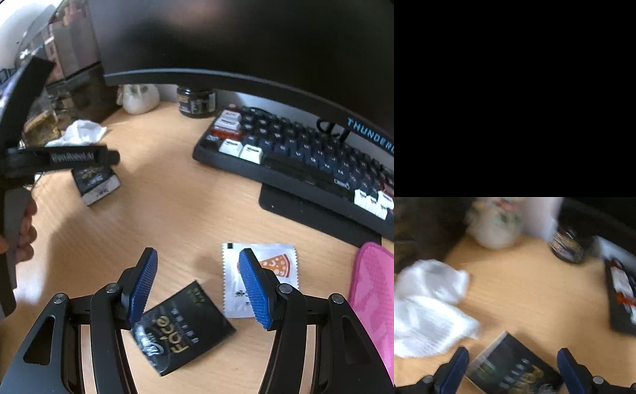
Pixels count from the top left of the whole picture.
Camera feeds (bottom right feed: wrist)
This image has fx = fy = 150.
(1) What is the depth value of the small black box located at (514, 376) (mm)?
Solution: 95 mm
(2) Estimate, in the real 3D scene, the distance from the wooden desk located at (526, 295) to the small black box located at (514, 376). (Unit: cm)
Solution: 9.0 cm
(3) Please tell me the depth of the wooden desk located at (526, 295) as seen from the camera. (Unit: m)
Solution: 0.163 m
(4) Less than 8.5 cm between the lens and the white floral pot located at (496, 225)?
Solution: nope
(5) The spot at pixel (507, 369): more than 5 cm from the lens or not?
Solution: yep
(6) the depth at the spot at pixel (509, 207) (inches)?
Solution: 6.3 in
